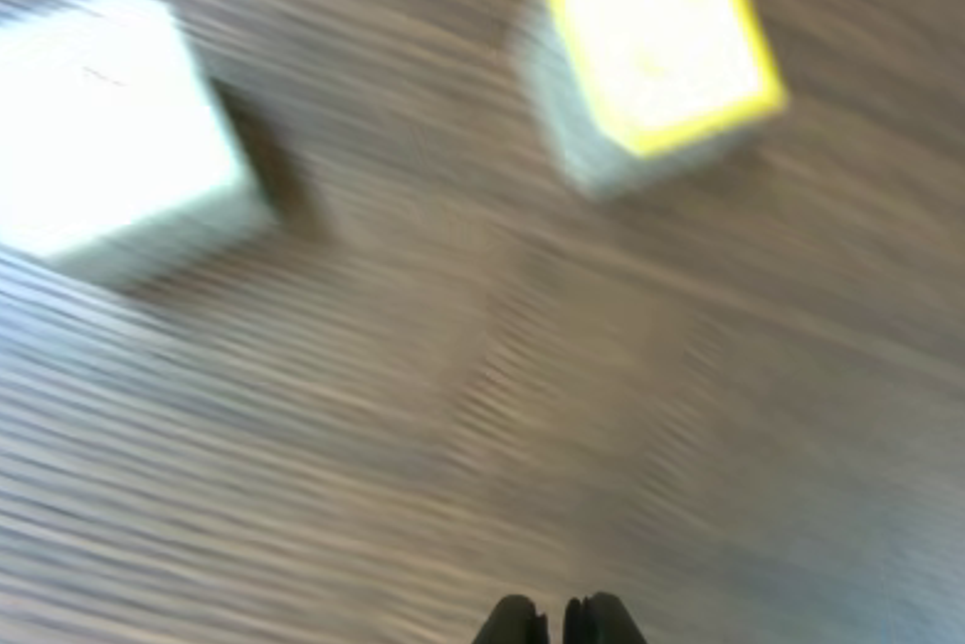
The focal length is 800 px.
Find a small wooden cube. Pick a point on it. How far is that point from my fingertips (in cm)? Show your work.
Where the fingertips would meet: at (559, 638), depth ~ 9.5 cm
Small wooden cube: at (645, 60), depth ~ 12.7 cm
Forward = object depth - fingertip depth = 12.7 - 9.5 = 3.2 cm
Right of the fingertips ~ 1.3 cm
Down from the fingertips ~ -8.0 cm
Distance = sqrt(forward**2 + right**2 + down**2) = sqrt(3.2**2 + 1.3**2 + (-8.0)**2) = 8.7 cm
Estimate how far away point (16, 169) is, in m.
0.107
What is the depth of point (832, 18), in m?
0.168
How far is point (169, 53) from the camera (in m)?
0.112
